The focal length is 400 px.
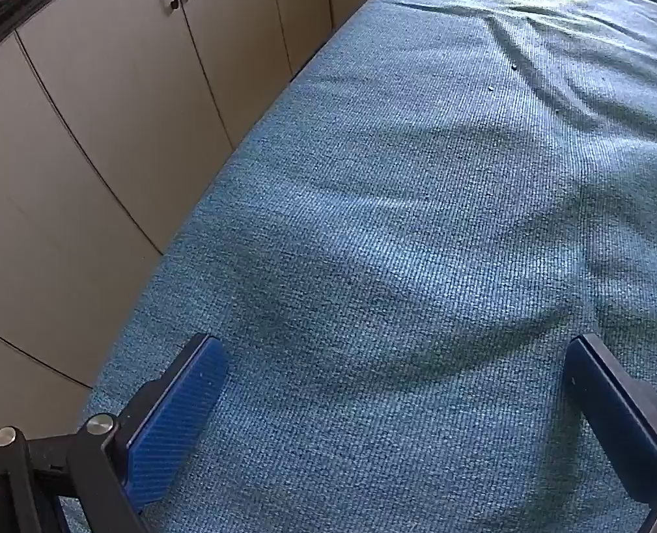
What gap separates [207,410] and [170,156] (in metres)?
0.93

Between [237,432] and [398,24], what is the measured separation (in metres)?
0.23

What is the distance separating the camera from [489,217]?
0.13 meters

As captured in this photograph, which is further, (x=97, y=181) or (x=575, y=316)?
(x=97, y=181)

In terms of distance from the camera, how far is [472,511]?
8.7cm

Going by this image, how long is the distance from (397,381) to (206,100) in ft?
3.38

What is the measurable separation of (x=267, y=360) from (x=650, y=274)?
0.438 feet

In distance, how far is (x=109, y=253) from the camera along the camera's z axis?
808mm

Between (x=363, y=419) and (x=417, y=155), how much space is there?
101 mm

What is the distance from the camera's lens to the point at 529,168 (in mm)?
140

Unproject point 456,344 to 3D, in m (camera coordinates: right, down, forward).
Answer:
(0.036, 0.023, 0.111)

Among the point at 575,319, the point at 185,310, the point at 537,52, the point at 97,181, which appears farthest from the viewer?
the point at 97,181

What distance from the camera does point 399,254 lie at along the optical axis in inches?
5.08

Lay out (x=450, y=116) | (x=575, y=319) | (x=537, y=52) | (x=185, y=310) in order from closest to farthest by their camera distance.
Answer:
(x=575, y=319), (x=185, y=310), (x=450, y=116), (x=537, y=52)

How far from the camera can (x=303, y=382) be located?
11.2cm

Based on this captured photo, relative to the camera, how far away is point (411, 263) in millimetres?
127

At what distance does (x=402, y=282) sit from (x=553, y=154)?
8.7 cm

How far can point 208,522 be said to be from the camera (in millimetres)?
94

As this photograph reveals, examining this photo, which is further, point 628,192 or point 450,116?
point 450,116

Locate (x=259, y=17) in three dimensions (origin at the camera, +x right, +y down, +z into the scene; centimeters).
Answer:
(-23.4, -72.2, 101.0)

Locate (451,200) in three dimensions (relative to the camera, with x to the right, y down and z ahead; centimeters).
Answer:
(4.4, -2.3, 13.8)

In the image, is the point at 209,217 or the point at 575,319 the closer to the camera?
the point at 575,319

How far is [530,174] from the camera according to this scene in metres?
0.14
